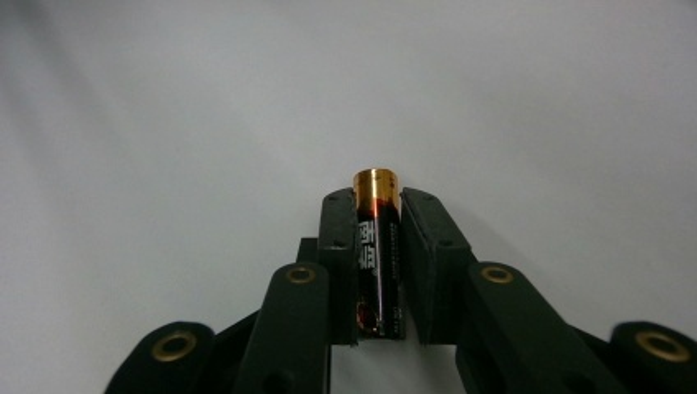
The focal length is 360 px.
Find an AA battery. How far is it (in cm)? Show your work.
Position in the image: (375, 187)
Edge pixels: (376, 169), (380, 337)
Size in pixels = sqrt((380 - 376)^2 + (337 - 169)^2) = 168 px
True size ≈ 4.3 cm
Depth = focal length * true size / size in pixels = 360 * 4.3 / 168 = 9.2 cm
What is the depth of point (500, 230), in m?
0.111
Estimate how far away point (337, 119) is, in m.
0.135
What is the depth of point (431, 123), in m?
0.131
